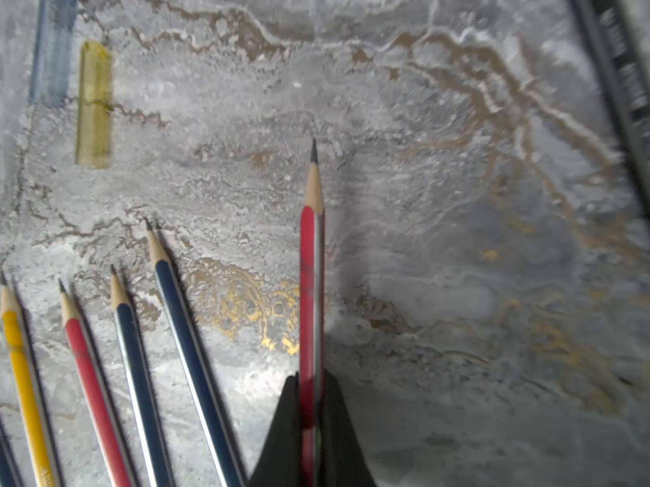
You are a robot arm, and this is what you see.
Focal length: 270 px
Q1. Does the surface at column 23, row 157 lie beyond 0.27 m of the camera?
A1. no

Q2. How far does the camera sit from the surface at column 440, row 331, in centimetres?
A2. 9.2

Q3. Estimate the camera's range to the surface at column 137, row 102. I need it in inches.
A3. 4.4

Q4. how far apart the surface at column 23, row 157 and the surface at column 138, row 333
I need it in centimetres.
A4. 10.1

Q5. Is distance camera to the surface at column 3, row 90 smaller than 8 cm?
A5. no

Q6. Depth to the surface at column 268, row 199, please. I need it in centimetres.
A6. 10.2

